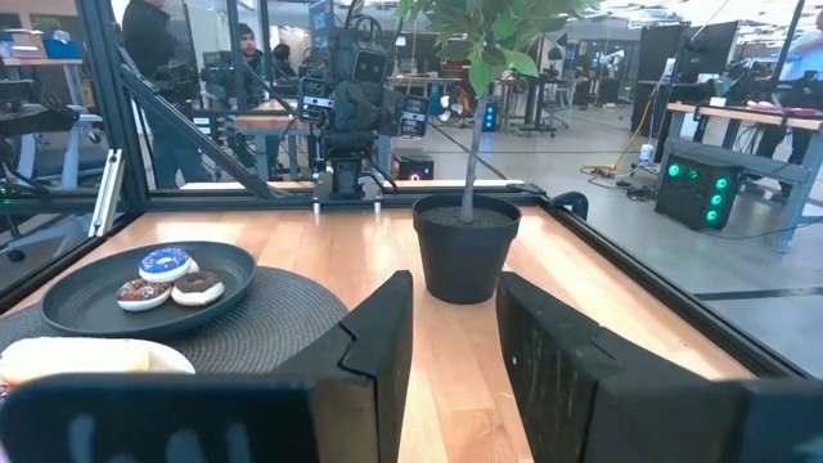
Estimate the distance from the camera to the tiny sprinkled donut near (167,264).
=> 45.2 centimeters
